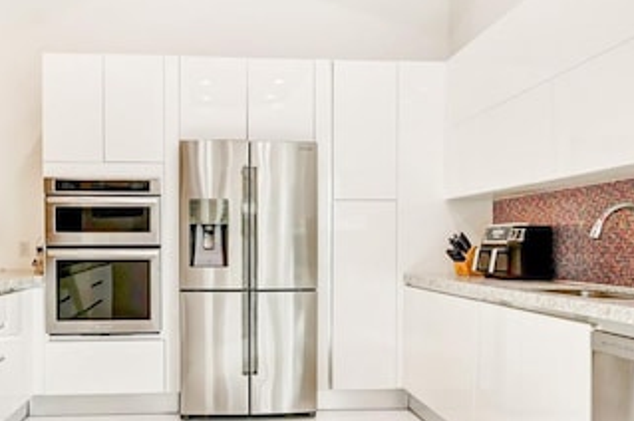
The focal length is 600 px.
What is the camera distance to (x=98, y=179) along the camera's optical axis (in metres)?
3.47

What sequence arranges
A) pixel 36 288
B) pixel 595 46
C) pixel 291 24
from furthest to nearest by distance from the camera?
pixel 291 24
pixel 36 288
pixel 595 46

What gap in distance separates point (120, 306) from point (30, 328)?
535mm

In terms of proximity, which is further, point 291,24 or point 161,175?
point 291,24

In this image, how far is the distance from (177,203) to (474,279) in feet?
5.74

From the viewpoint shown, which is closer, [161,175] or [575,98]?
[575,98]

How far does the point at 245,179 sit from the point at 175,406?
1467 millimetres

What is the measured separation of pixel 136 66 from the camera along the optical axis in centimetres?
358

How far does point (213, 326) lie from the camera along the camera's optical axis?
138 inches

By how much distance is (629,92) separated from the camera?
2319 millimetres

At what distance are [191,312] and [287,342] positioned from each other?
0.60 meters

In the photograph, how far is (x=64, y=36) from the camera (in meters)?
4.07

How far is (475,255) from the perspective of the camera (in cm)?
365

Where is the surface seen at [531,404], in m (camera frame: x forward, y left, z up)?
(2.34, -0.80, -0.74)

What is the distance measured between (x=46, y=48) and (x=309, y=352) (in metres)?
2.72

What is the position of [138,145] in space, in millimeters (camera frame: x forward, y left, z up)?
(3548, 1084, 382)

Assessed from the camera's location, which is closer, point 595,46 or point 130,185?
point 595,46

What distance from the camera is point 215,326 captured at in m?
3.50

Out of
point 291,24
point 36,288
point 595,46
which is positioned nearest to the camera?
point 595,46

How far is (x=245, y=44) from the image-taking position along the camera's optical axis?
4282 millimetres

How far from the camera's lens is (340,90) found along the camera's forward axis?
3831 mm

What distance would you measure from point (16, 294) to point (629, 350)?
2.90 m

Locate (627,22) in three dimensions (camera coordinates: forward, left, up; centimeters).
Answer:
(233, -108, 66)
